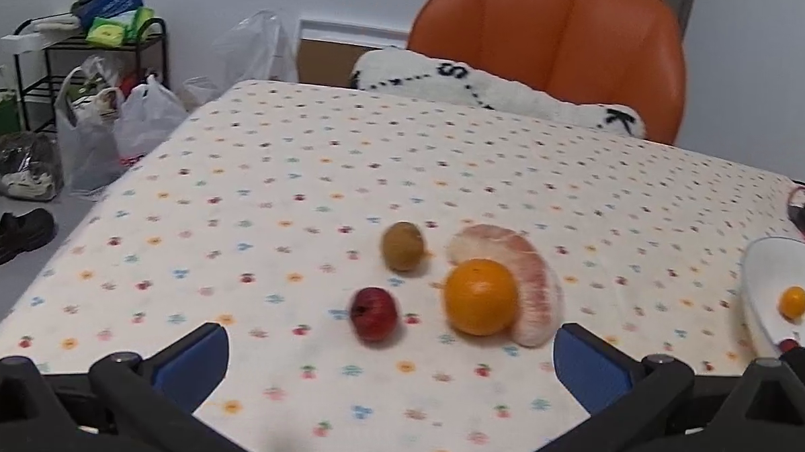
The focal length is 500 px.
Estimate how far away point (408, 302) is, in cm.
26.0
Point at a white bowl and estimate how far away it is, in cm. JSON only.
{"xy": [788, 262], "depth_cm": 29.3}
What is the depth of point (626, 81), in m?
0.735
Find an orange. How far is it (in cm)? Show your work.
Pixel: (478, 289)
Edges: (480, 259), (480, 335)
Size in the image = 335 - 259 = 76 px
Real size ≈ 3.7 cm
Depth = focal length · real size / size in the image = 500 · 3.7 / 76 = 24.3 cm
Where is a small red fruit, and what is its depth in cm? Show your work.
Pixel: (373, 313)
Edges: (368, 287), (379, 343)
Size in the image = √((379 - 368)² + (343 - 287)²) = 57 px
Real size ≈ 2.6 cm
Depth = focal length · real size / size in the image = 500 · 2.6 / 57 = 22.8 cm
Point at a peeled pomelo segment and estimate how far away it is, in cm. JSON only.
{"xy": [538, 319], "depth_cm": 24.4}
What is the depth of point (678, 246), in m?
0.342
